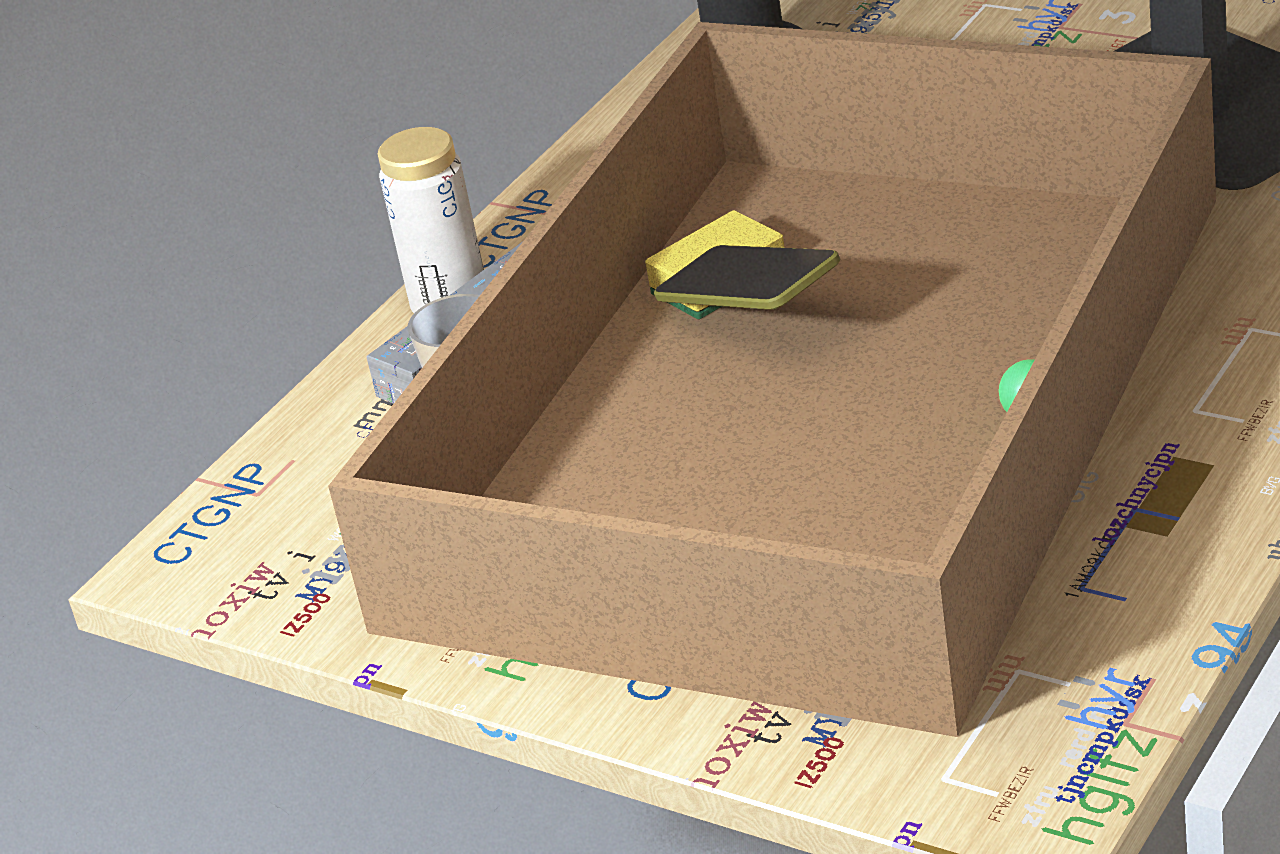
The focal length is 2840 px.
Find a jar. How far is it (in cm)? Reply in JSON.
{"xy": [429, 213], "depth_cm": 205.6}
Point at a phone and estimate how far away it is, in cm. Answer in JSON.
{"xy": [747, 276], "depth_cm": 198.5}
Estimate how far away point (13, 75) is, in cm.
442.4
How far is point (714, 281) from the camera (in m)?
2.003
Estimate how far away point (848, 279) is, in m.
2.078
